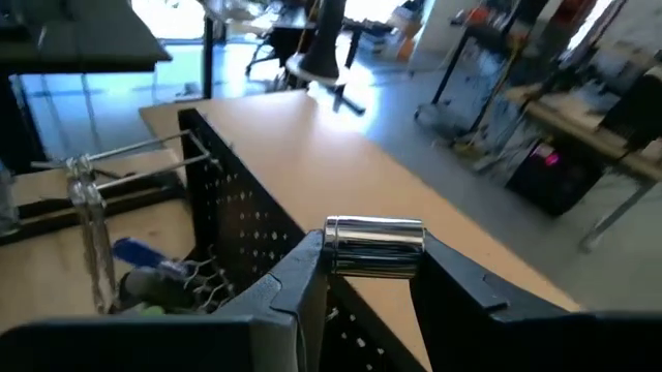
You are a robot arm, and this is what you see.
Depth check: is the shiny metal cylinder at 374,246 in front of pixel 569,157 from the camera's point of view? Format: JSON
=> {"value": true}
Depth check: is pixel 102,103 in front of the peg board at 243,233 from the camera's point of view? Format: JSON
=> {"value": false}
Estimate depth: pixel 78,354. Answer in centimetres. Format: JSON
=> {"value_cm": 3.6}
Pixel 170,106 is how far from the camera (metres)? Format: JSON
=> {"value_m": 1.196}
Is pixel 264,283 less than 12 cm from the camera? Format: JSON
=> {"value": true}
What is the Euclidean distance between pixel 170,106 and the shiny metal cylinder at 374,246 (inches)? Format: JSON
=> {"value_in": 51.2}
